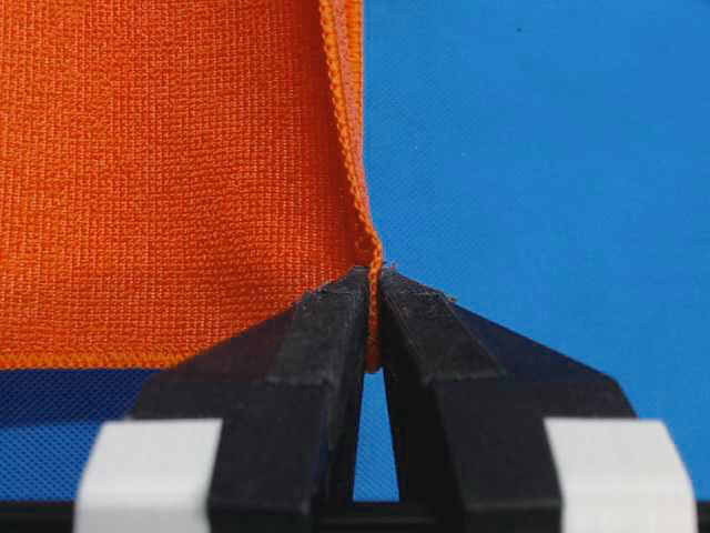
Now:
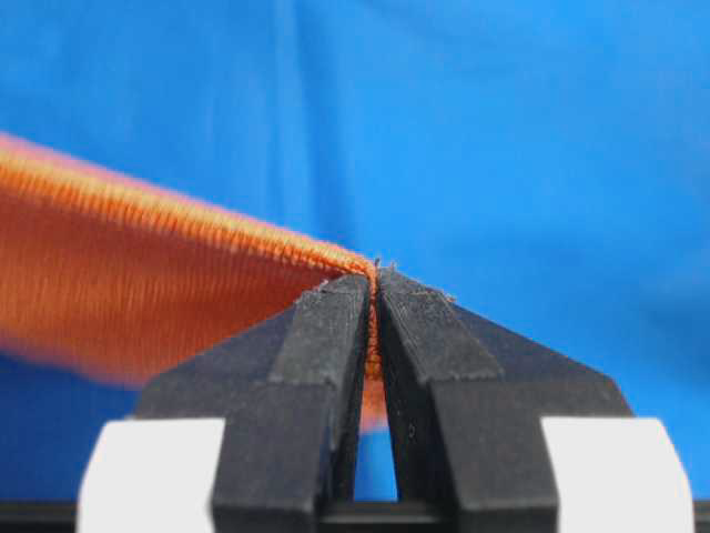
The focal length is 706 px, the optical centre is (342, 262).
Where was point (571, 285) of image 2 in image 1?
out of view
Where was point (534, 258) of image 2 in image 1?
out of view
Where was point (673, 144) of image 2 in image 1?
out of view
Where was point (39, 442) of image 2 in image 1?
out of view
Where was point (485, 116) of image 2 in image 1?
out of view
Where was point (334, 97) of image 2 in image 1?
out of view
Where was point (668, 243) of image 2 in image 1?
out of view
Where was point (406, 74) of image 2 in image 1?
out of view
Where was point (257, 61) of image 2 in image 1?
out of view
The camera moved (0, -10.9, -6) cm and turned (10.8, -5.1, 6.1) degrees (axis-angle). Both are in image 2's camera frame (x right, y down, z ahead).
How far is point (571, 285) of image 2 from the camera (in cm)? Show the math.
Same point in image 1: out of view, so can't triangulate
Depth ≈ 32.9 cm
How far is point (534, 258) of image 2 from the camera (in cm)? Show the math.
Same point in image 1: out of view, so can't triangulate
Depth ≈ 33.2 cm
